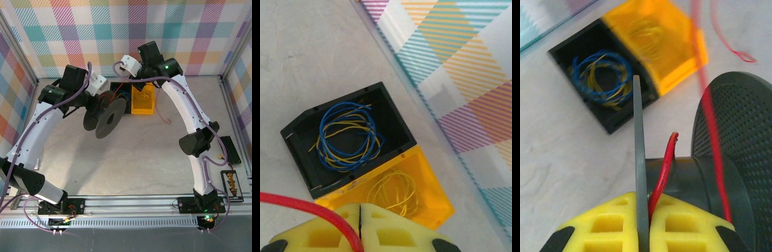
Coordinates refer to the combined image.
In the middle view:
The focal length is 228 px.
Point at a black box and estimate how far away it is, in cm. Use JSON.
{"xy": [304, 147], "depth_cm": 38.4}
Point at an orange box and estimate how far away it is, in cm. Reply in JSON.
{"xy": [428, 184], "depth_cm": 36.9}
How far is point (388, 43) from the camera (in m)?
0.525
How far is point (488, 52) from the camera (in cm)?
34.9
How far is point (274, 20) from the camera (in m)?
0.446
